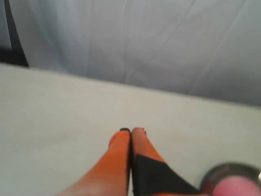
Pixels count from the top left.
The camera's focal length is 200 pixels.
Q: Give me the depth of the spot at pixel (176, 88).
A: 79.8 cm
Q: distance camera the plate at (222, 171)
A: 45.1 cm
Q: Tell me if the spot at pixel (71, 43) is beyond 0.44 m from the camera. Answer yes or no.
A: yes
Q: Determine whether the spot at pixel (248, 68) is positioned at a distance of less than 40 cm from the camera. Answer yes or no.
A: no
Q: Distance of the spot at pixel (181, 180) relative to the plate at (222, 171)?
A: 45.3 cm
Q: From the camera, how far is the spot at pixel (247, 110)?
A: 67.0 cm
